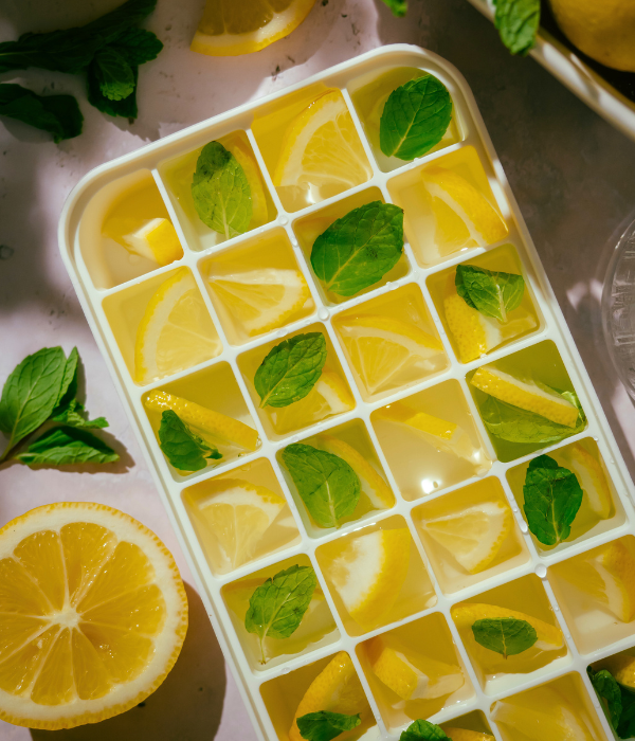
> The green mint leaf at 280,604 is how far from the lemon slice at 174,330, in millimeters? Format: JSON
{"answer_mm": 88}
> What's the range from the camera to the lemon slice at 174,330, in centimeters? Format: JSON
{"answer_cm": 25.7}
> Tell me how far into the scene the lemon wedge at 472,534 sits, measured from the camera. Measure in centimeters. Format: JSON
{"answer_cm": 25.6}
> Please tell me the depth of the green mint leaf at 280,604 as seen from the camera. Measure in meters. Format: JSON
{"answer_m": 0.249}
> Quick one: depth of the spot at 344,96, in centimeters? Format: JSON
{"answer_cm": 24.8}
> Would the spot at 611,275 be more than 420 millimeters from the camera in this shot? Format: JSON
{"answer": false}
